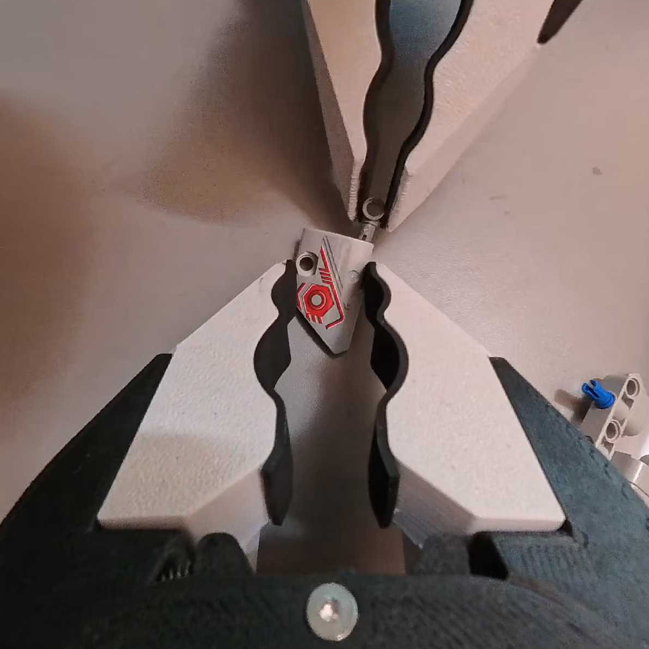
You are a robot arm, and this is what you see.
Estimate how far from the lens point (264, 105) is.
About 172mm

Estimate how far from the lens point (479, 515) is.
About 64mm

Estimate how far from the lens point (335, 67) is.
About 117mm

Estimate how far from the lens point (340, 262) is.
About 143mm

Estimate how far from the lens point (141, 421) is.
About 79mm

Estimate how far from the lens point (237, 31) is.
About 180mm

